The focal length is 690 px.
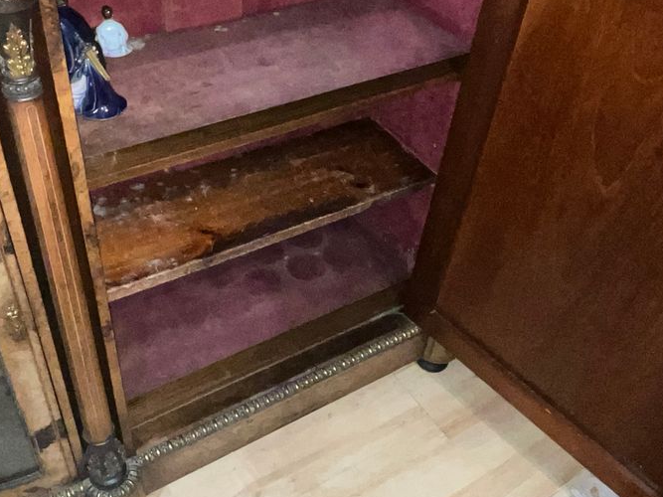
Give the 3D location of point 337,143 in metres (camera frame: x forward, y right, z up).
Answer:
(1.37, 0.01, 0.21)

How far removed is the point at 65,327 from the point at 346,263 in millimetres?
753

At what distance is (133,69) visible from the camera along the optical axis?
1.00m

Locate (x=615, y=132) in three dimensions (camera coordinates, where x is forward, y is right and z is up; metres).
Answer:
(0.91, 0.37, 0.15)

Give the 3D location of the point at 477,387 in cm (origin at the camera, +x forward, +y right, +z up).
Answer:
(154, 32, -30)

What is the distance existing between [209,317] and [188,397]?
0.64 ft

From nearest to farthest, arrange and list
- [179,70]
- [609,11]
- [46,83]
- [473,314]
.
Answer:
[46,83] < [609,11] < [179,70] < [473,314]

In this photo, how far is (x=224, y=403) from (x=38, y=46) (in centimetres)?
77

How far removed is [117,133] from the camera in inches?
34.7

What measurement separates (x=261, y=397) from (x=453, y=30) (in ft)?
2.42

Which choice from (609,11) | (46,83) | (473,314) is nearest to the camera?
(46,83)

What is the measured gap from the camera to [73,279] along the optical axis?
84 centimetres

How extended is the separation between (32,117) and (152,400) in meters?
0.67

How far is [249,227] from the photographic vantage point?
1.14 m

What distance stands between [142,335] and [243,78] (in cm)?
58

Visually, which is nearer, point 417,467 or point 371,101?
point 371,101

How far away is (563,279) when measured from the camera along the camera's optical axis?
3.56ft

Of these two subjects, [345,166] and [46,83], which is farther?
[345,166]

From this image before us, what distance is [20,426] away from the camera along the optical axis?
1.03 metres

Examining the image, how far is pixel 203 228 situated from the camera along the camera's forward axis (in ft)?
3.71

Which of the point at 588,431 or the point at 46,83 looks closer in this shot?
the point at 46,83

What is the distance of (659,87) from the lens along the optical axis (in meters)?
0.84

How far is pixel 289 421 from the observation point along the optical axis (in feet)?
4.59
